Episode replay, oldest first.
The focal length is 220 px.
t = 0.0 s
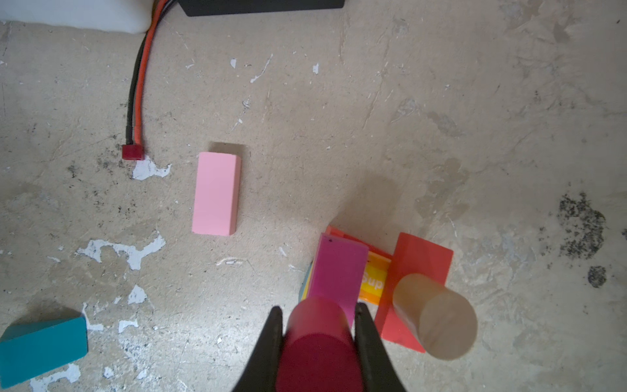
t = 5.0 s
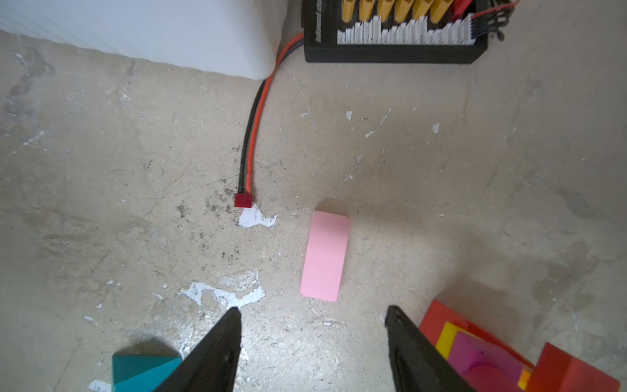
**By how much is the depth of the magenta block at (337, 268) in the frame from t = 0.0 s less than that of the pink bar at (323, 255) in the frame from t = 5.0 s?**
3.7 centimeters.

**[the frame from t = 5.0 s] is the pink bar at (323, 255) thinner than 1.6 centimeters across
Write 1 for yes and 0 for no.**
0

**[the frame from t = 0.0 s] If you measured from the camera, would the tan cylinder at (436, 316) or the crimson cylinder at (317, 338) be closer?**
The crimson cylinder.

